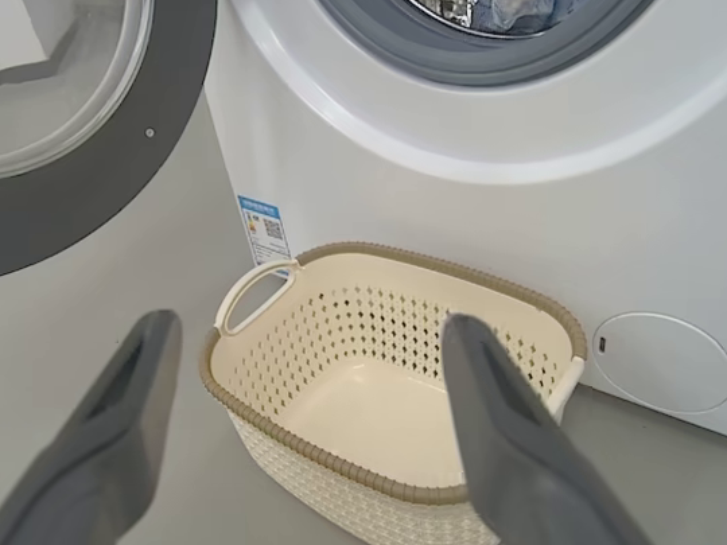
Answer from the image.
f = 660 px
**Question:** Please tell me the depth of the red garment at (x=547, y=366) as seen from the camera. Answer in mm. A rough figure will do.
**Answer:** not found

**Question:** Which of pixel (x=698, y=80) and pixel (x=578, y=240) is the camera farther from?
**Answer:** pixel (x=578, y=240)

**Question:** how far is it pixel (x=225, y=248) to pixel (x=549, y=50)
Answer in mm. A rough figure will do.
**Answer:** 540

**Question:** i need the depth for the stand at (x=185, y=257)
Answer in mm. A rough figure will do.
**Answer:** not in this picture

